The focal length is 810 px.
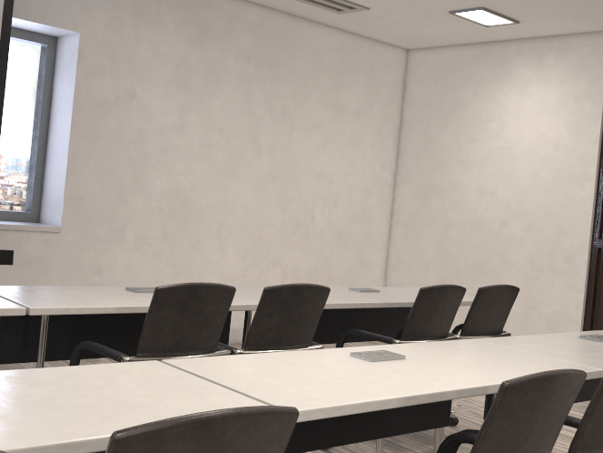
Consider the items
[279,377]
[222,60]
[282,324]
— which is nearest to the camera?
[279,377]

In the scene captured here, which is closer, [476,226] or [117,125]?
[117,125]

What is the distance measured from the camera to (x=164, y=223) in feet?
21.2

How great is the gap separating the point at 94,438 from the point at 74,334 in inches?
90.0

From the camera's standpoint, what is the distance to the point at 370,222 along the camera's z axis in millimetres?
8064

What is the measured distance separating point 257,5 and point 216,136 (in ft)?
3.95

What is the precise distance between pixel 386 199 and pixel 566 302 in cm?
215

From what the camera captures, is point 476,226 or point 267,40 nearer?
point 267,40

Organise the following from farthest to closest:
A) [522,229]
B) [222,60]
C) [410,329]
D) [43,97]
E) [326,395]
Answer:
[522,229]
[222,60]
[43,97]
[410,329]
[326,395]

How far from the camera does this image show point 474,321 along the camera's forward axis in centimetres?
442

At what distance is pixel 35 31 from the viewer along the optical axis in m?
5.92

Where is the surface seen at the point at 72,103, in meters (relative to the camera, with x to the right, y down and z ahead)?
(-1.67, -0.90, 5.84)

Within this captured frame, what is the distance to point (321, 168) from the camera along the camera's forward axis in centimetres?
754

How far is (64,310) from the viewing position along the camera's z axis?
314 centimetres

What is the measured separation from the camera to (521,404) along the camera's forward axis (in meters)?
1.92

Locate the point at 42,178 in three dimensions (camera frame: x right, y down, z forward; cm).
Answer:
(-198, -36, 611)

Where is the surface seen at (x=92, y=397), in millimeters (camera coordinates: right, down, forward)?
(-487, 396, 1884)

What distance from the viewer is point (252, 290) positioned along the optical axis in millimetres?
4306

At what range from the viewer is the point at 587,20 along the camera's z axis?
20.8ft

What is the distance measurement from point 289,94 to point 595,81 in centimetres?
260

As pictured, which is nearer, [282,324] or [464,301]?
[282,324]

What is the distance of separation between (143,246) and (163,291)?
3436 millimetres

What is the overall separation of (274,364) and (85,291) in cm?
147
